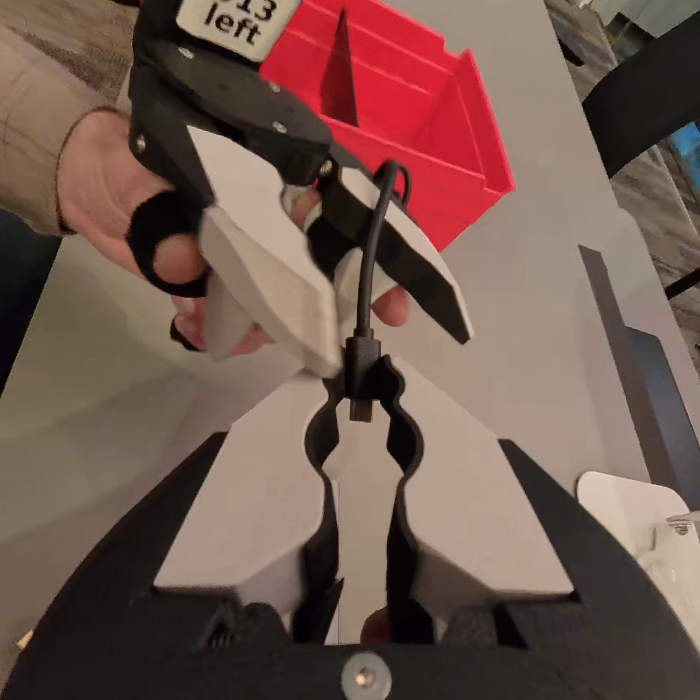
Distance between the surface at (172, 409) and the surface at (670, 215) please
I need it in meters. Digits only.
3.489
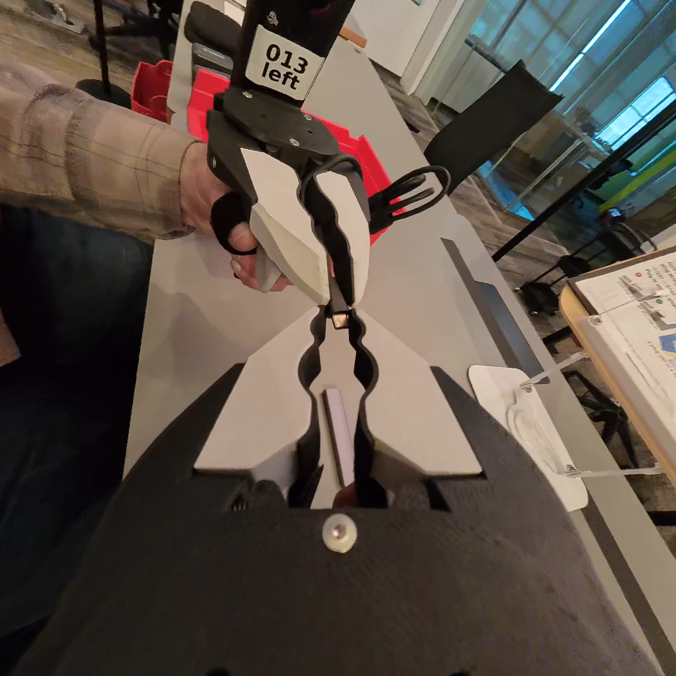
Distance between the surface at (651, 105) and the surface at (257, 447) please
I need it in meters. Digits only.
6.953
